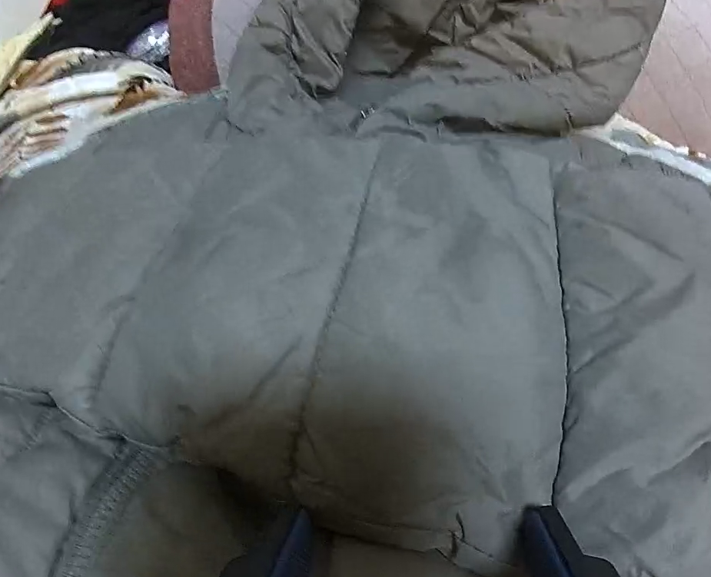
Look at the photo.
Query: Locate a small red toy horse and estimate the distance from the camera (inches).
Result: not in frame
